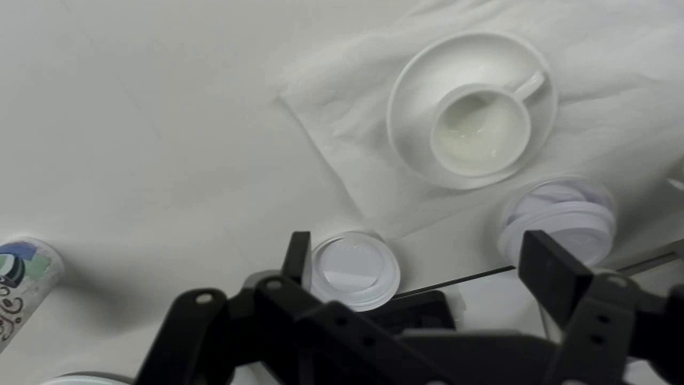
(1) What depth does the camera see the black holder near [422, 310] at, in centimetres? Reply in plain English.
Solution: The black holder near [422, 310] lies at roughly 37.9 centimetres from the camera.
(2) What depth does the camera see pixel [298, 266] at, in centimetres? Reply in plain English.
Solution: Pixel [298, 266] lies at roughly 12.8 centimetres from the camera.
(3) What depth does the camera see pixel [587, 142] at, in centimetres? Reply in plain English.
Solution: Pixel [587, 142] lies at roughly 30.7 centimetres from the camera.
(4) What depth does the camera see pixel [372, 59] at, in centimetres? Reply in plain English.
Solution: Pixel [372, 59] lies at roughly 28.9 centimetres from the camera.
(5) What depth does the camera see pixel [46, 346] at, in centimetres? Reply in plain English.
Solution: Pixel [46, 346] lies at roughly 48.7 centimetres from the camera.
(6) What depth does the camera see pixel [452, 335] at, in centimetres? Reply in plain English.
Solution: Pixel [452, 335] lies at roughly 9.8 centimetres from the camera.
